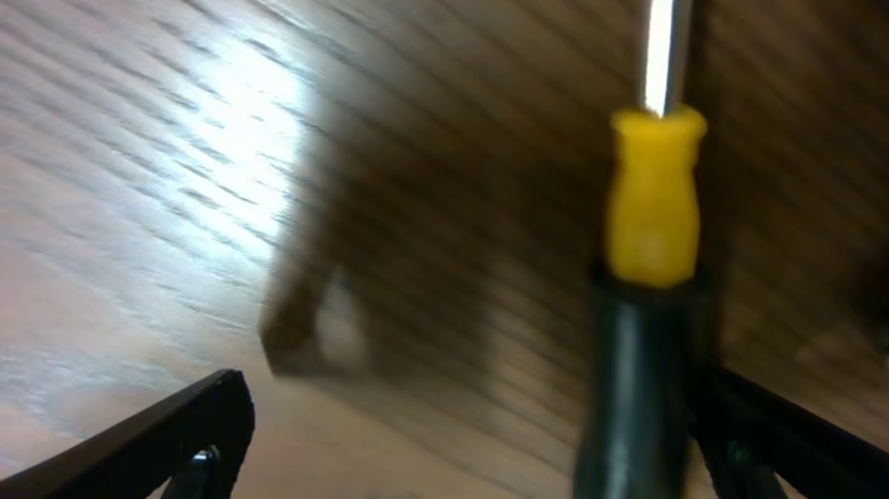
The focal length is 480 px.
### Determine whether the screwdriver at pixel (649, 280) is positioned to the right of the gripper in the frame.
Yes.

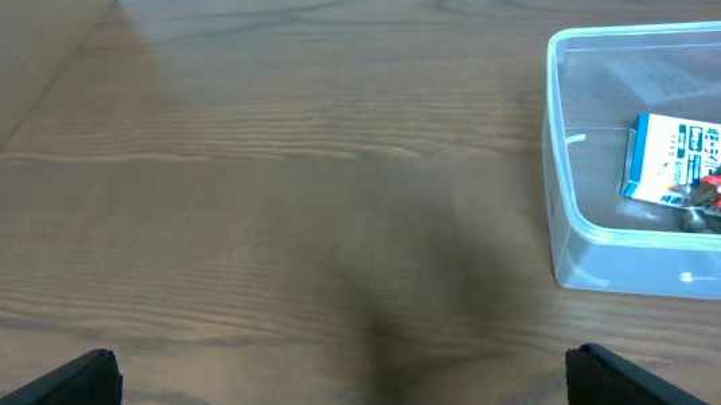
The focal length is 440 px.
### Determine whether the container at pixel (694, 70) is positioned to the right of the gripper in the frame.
Yes.

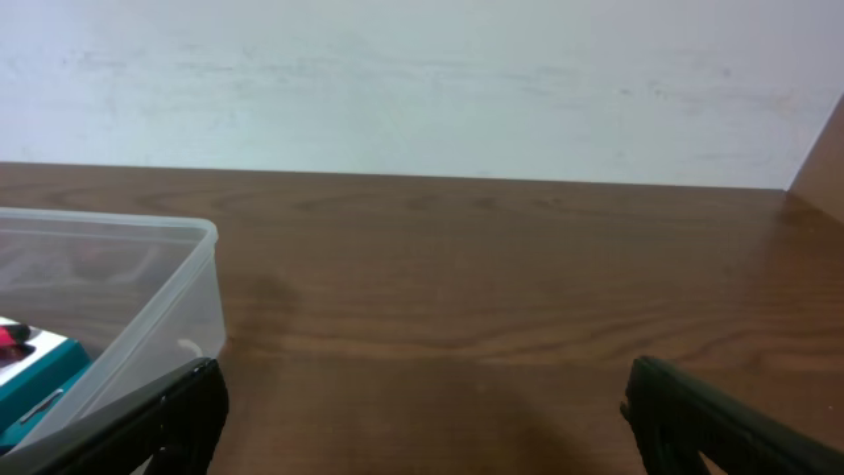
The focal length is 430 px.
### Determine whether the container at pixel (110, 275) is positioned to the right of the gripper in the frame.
No.

